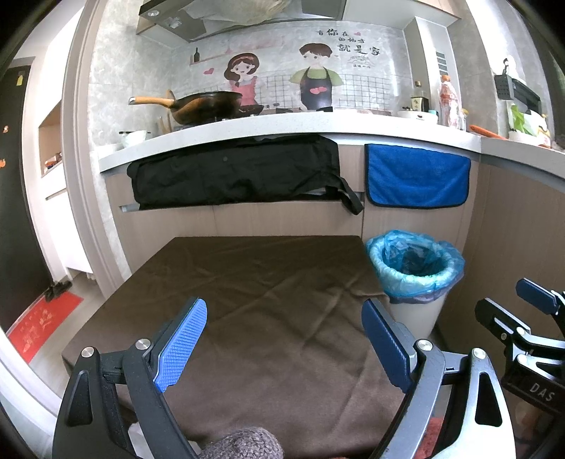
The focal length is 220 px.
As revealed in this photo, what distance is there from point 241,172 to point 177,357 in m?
0.542

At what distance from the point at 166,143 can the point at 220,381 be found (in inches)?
24.45

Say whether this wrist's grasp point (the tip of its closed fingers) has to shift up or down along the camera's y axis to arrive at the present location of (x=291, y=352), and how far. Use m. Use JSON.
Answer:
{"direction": "down", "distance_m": 0.125}

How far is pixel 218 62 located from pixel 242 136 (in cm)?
84.6

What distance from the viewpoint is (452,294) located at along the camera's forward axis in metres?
0.638

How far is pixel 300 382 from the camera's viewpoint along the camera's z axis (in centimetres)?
22.9

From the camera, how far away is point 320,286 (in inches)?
16.18

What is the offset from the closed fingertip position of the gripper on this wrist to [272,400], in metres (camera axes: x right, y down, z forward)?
(-0.013, 0.158, 0.076)

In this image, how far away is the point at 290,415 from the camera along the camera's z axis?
186 mm

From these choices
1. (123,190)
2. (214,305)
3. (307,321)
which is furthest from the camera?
(123,190)

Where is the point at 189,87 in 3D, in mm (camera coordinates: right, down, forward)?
(-544, -877, 950)

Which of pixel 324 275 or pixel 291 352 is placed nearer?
pixel 291 352

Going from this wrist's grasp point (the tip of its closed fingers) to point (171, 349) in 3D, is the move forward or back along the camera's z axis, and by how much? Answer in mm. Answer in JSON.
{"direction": "back", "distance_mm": 61}

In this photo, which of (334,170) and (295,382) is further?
(334,170)

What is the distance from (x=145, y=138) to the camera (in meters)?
0.662

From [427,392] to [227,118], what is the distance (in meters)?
0.984

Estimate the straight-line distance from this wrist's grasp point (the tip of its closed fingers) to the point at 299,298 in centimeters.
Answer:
26.3

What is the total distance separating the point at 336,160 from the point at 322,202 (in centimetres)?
12.3

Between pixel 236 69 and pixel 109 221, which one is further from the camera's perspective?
pixel 236 69

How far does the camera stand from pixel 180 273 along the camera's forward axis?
0.469 meters

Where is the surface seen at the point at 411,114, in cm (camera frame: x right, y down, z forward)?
(42.5, -41.3, 54.4)

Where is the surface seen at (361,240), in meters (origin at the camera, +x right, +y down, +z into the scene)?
(0.216, 0.007, 0.582)

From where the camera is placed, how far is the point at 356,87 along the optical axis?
0.873 m

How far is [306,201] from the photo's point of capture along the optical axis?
0.595 metres

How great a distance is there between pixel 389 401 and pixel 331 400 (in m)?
0.072

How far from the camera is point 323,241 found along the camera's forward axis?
0.588 m

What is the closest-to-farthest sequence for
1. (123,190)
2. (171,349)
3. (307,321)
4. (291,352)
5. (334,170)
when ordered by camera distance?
(171,349)
(291,352)
(307,321)
(334,170)
(123,190)
